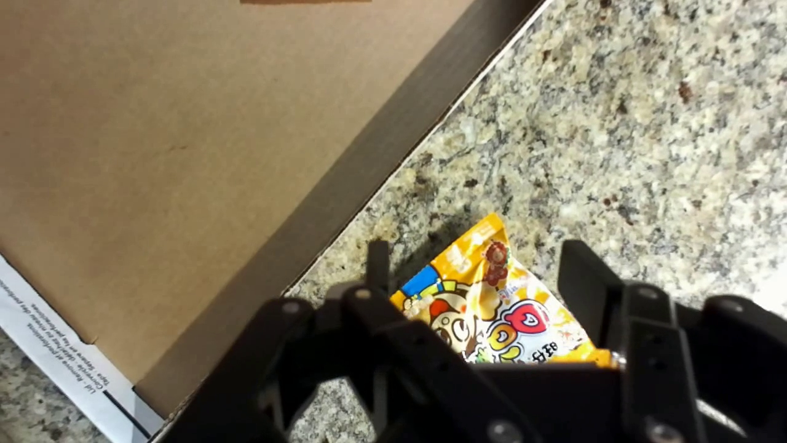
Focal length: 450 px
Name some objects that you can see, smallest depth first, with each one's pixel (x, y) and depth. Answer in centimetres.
1. yellow snack packet: [481, 301]; 26.9 cm
2. brown cardboard box: [168, 170]; 30.8 cm

